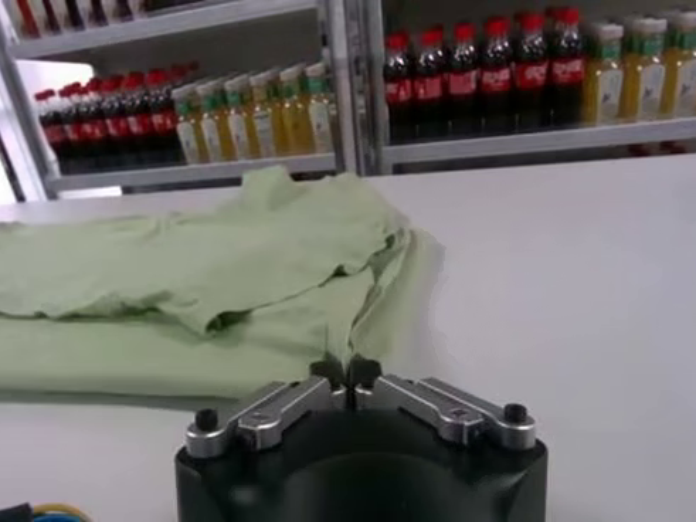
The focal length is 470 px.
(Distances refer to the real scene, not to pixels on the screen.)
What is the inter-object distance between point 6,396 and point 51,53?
126.4 cm

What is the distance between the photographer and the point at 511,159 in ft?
4.094

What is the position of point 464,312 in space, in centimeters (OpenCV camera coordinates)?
(7.4, 3.3, 30.4)

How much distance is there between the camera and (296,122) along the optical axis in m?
1.147

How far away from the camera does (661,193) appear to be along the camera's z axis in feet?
1.441

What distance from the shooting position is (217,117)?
1181 mm

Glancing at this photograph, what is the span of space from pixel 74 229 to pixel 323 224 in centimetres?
30.4

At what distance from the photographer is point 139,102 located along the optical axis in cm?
121.1

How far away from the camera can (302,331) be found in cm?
27.9

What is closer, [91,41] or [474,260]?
[474,260]

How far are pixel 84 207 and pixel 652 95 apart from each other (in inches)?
42.39

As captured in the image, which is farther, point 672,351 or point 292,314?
point 292,314

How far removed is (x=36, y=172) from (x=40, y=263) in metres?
2.029

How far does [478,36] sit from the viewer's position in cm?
118.3

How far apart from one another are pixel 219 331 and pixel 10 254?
34.2 centimetres

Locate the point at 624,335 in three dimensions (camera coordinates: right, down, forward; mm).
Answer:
(153, 41, 263)

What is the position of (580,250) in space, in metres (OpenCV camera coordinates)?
(0.176, -0.008, 0.360)

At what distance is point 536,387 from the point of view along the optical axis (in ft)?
0.772

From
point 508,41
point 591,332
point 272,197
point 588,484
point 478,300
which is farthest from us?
point 508,41

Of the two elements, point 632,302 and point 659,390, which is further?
point 632,302

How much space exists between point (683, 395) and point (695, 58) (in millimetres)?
990

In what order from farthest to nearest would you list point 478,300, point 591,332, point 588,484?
point 478,300 → point 591,332 → point 588,484

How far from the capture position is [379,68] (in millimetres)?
1083
